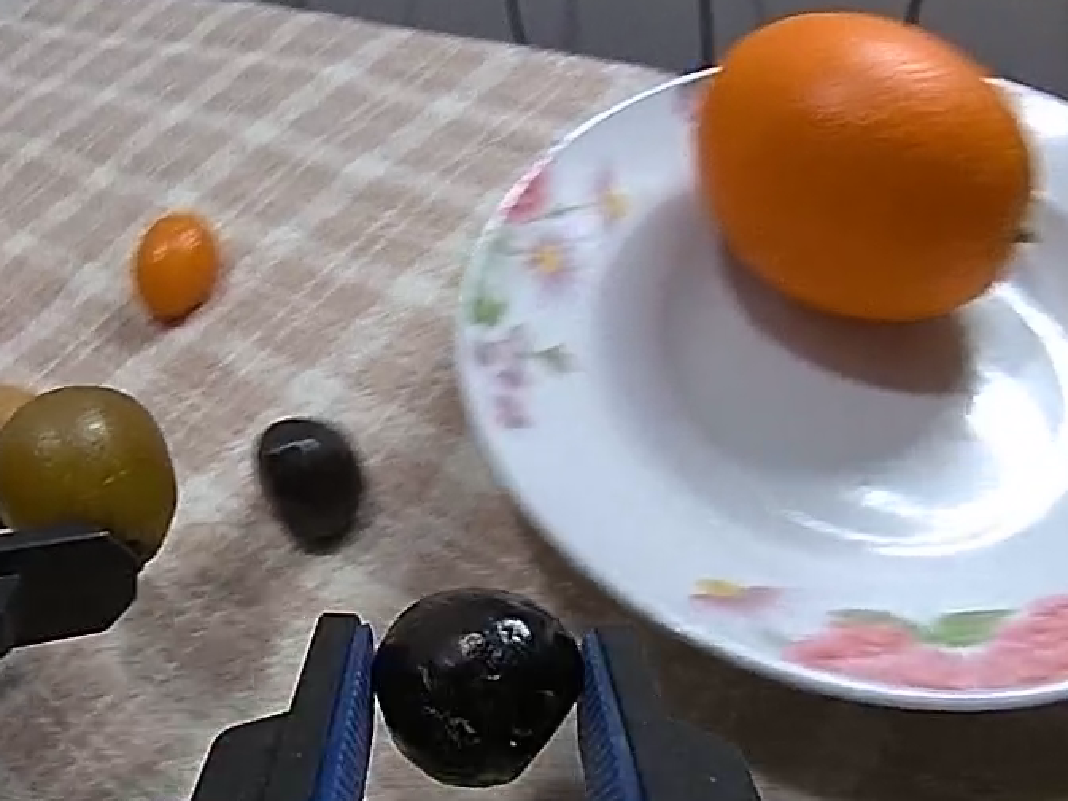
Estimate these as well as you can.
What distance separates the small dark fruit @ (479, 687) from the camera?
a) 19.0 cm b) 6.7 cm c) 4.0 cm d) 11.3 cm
d)
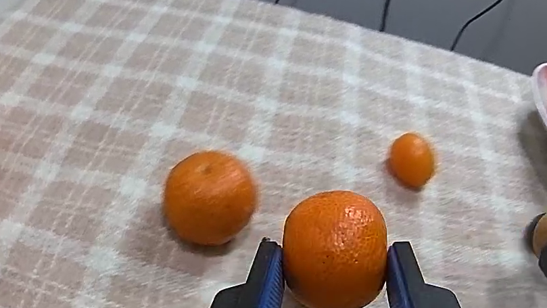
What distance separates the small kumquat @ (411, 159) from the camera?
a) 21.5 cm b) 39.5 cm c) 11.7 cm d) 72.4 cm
a)
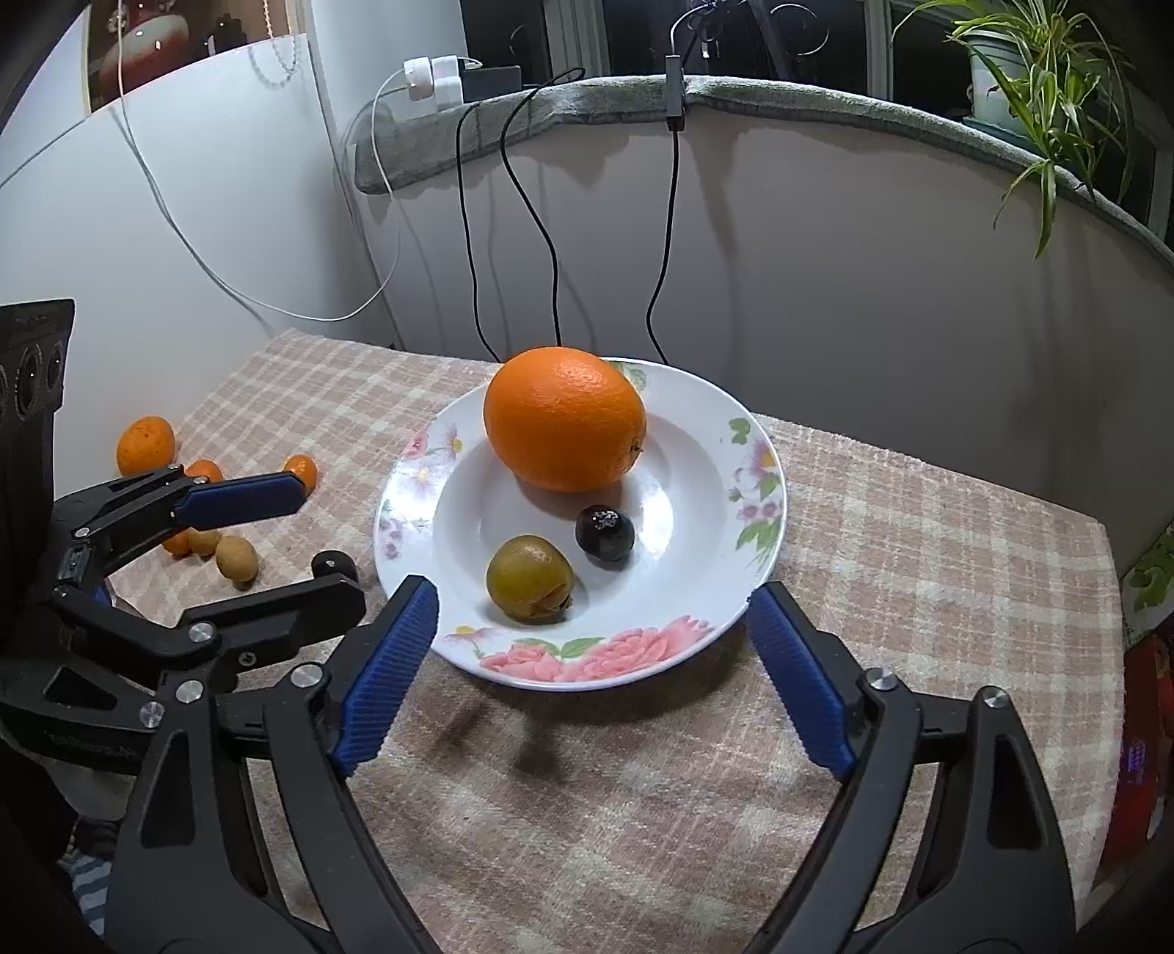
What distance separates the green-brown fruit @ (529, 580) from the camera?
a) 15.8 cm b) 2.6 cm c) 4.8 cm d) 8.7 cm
a)
